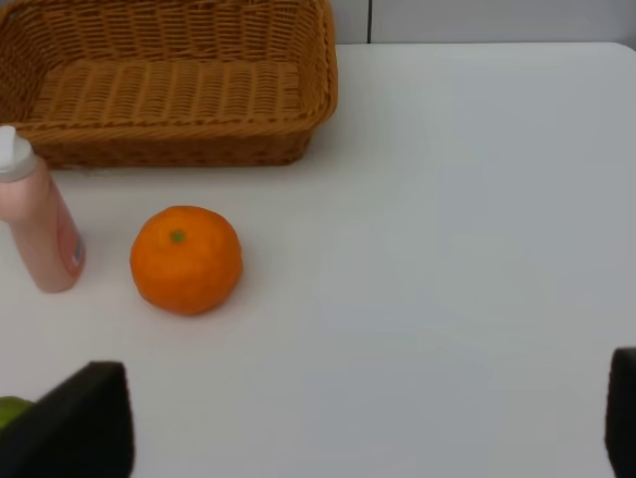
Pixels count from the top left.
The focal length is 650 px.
* **the pink bottle at (35,211) camera distance:** 40.6 cm.
* **hand lateral shift for the pink bottle at (35,211):** 19.5 cm left.
